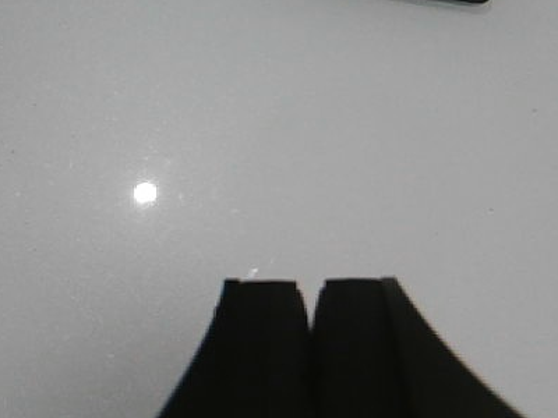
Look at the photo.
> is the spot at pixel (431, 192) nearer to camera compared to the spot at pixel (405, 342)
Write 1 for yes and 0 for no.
0
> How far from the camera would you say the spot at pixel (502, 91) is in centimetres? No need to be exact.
about 43 centimetres
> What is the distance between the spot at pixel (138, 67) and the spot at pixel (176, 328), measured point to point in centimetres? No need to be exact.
about 18 centimetres
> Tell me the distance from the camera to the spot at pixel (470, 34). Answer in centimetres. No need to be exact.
about 46 centimetres
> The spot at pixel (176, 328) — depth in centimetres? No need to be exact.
about 35 centimetres
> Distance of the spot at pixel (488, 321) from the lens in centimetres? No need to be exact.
about 35 centimetres
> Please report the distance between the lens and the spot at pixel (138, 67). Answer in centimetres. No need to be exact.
about 43 centimetres
